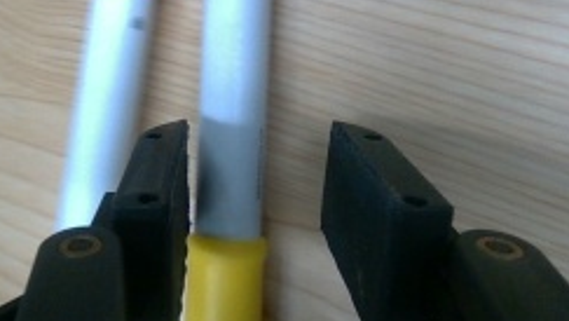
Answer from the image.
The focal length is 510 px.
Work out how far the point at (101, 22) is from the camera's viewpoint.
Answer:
0.110 m
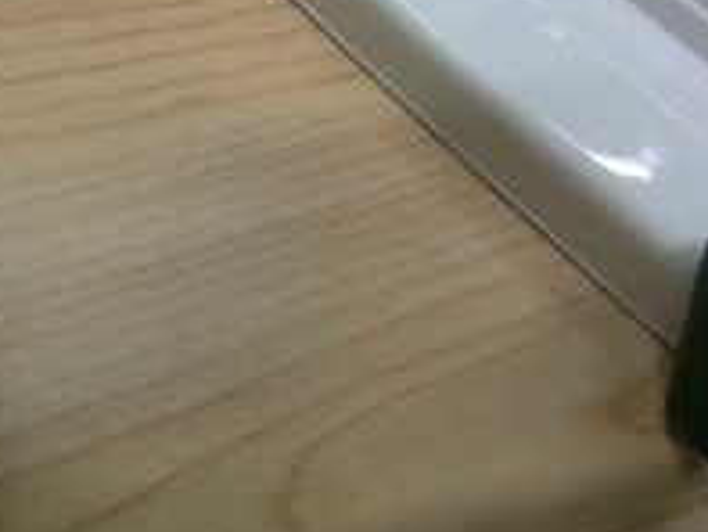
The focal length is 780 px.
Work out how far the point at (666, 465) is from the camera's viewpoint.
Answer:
0.105 m
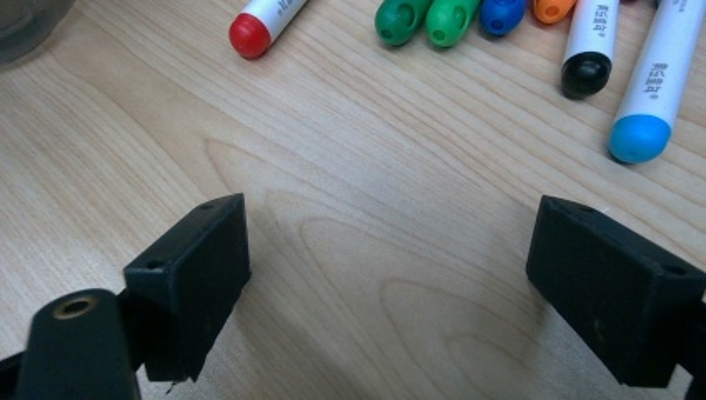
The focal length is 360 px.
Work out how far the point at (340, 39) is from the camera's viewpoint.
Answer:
0.147 m
